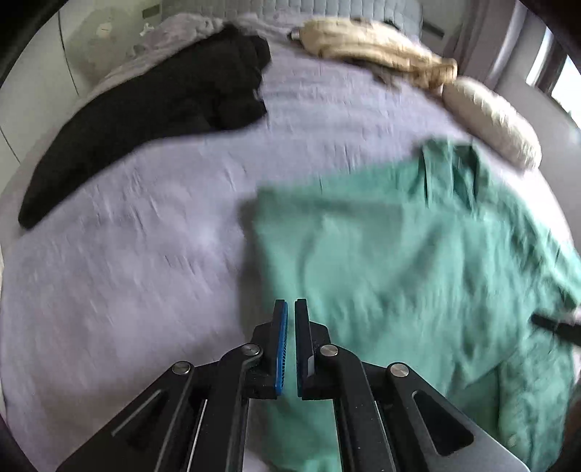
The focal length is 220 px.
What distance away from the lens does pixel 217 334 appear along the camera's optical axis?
5.72 inches

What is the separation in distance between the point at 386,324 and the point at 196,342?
0.142 m

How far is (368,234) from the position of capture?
18.9 cm

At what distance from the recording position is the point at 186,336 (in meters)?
0.140

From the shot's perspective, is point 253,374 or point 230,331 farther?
point 230,331

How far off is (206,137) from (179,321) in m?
0.201

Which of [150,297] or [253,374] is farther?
[150,297]

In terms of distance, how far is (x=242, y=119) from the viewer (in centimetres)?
25.1

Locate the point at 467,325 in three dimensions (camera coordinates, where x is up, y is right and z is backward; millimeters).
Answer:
(-72, 163, -151)

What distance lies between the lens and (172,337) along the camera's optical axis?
5.44 inches

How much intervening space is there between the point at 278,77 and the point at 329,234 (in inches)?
15.62

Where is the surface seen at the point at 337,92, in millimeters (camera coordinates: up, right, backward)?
(301, 92, -352)

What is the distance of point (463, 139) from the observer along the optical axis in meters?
0.359

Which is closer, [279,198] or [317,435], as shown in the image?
[317,435]

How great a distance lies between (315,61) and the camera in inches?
18.49

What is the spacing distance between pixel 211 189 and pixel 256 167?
51mm

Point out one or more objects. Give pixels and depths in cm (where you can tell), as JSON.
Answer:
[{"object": "green shirt", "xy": [399, 261], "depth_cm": 18.1}, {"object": "cream pillow", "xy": [494, 123]}, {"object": "lilac bed sheet", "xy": [145, 236], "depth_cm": 16.4}]

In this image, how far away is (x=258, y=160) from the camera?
217mm
